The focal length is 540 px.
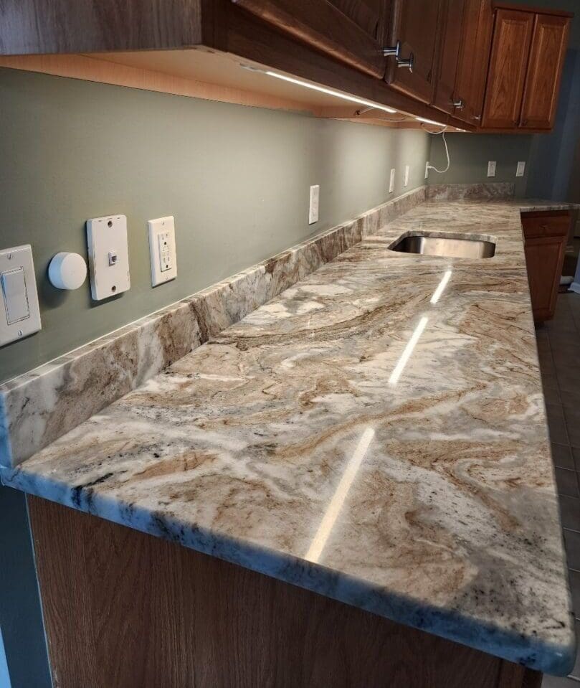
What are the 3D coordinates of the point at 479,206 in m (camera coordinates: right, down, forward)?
(1.17, -0.85, 3.36)

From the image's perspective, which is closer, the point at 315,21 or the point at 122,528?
the point at 315,21

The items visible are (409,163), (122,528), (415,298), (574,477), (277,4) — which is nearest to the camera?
(277,4)

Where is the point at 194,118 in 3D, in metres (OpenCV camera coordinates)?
(-0.16, -0.39, 0.93)

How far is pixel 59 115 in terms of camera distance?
2.13 feet

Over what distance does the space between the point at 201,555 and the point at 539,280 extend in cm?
342

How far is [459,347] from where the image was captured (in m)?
1.01

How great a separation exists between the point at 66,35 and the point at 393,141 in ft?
7.82

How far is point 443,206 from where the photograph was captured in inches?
131

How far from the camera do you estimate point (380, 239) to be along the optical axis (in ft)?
7.00

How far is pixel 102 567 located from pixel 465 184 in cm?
375

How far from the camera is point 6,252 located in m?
0.60

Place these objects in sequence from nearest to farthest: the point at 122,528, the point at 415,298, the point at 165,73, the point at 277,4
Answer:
the point at 277,4, the point at 122,528, the point at 165,73, the point at 415,298

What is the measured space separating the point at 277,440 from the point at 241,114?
72cm

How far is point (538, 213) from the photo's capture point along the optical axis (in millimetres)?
3361

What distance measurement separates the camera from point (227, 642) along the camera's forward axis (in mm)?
638

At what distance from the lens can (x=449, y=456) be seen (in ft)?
2.13

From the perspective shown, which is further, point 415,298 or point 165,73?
point 415,298

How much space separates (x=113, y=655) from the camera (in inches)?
27.8

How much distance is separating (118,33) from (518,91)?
3.49 meters

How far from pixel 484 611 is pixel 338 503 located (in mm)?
171

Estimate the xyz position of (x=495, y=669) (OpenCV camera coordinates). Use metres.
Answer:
(0.19, 0.31, 0.51)

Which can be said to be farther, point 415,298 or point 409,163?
point 409,163
